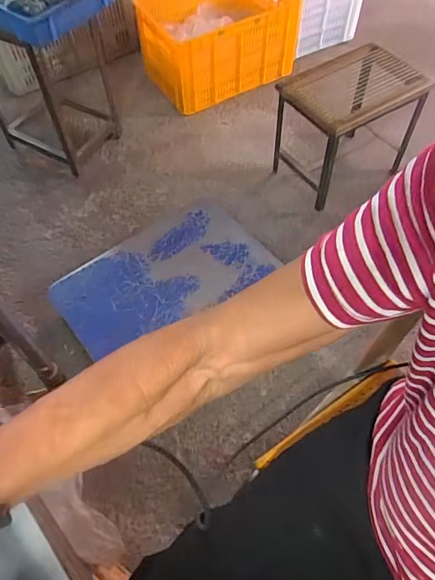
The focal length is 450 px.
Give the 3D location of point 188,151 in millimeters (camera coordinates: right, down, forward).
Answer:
(-97, -457, 1485)

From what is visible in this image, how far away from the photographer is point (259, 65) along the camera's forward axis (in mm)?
1594

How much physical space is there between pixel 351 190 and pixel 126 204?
0.705m

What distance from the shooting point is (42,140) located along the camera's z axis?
4.903 ft

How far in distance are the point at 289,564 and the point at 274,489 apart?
0.232 ft

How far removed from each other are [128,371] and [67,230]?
1.149m

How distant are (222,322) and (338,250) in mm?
82

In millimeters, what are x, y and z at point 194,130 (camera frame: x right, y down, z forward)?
(-80, -549, 1551)

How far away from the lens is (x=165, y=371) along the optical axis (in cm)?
27.0

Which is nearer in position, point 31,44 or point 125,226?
point 31,44

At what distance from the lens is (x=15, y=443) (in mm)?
234

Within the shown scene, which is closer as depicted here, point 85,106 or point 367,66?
point 367,66

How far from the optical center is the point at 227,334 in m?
0.275

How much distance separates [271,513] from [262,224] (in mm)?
938

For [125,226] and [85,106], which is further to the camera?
[85,106]

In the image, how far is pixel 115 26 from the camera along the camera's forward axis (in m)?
1.605

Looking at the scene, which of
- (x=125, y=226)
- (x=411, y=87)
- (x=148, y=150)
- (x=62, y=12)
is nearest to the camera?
(x=62, y=12)

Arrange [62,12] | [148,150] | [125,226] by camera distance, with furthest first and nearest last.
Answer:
1. [148,150]
2. [125,226]
3. [62,12]

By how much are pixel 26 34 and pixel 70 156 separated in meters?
0.433

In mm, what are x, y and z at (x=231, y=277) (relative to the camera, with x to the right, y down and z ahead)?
(35, -31, 1090)

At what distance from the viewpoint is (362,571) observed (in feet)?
1.443

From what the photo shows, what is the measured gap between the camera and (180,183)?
1404mm

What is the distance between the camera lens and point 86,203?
4.555 feet
